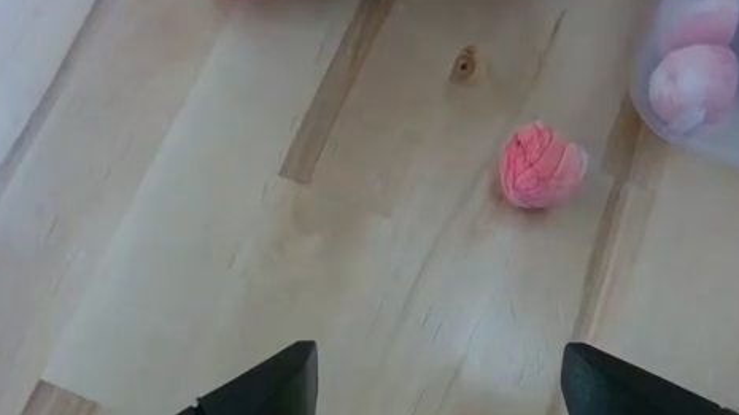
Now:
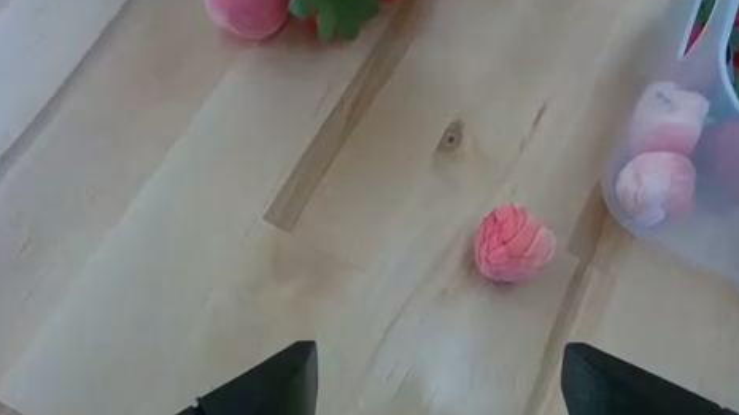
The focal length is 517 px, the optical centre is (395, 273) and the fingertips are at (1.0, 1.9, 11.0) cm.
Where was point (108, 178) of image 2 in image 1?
[121, 153]
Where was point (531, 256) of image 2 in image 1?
[561, 176]
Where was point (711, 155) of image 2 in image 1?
out of view
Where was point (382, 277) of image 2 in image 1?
[406, 219]
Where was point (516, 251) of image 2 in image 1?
[545, 173]
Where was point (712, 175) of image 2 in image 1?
out of view
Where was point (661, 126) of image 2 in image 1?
[694, 16]
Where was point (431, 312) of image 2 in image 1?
[461, 249]
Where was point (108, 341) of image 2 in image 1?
[143, 315]
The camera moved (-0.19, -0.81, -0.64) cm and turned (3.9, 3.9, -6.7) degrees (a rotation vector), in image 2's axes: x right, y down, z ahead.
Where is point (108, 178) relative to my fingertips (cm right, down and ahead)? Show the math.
In image 1: (121, 153)
Lens distortion: small
Without the rotation = (121, 153) rotated by (-3.9, -3.9, 6.7) degrees = (94, 152)
Parallax in y = 152 - 178 = -26 px
Pixels from centre = 152 - 273 = -121 px
Depth = (focal length × move down - pixels from centre × move ahead) / parallax = (517 × (-0.81) - (-121) × (-0.64)) / (-26) = (-418.77 - 77.44) / (-26) = -496.21 / (-26) = 19.1 cm
Right of the camera = (x - centre x) × depth / focal length = (108 - 395) × 19.1 / 517 = -10.6 cm
Down from the camera = (y - centre y) × depth / focal length = (178 - 273) × 19.1 / 517 = -3.5 cm
Offset = (right, down, depth) - fingertips = (-10.6, -3.5, 19.1) - (1.0, 1.9, 11.0) = (-11.6, -5.4, 8.1) cm
Between the fingers? no
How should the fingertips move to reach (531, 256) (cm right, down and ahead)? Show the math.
In image 1: (561, 176)
Lens distortion: small
Without the rotation = (561, 176) rotated by (-3.9, -3.9, 6.7) degrees = (530, 231)
Parallax in y = 231 - 256 = -25 px
Pixels from centre = 231 - 273 = -42 px
Depth = (focal length × move down - pixels from centre × move ahead) / parallax = (517 × (-0.81) - (-42) × (-0.64)) / (-25) = (-418.77 - 26.88) / (-25) = -445.65 / (-25) = 17.8 cm
Right of the camera = (x - centre x) × depth / focal length = (531 - 395) × 17.8 / 517 = 4.7 cm
Down from the camera = (y - centre y) × depth / focal length = (256 - 273) × 17.8 / 517 = -0.6 cm
Offset = (right, down, depth) - fingertips = (4.7, -0.6, 17.8) - (1.0, 1.9, 11.0) = (3.7, -2.5, 6.8) cm
Between the fingers? no
